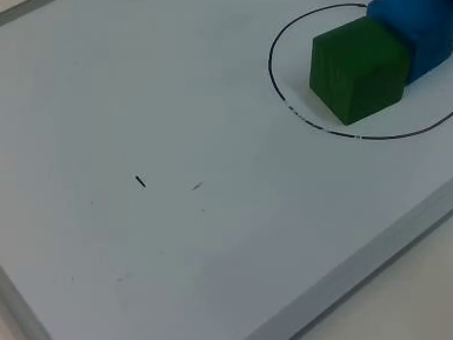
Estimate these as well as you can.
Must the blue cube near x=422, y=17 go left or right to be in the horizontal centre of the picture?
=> left
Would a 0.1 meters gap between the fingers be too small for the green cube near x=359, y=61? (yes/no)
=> no
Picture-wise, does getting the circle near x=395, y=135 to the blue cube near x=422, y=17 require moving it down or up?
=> up
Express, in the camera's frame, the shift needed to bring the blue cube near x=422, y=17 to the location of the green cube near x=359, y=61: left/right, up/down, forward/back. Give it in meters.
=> left: 0.050 meters / down: 0.035 meters / back: 0.024 meters
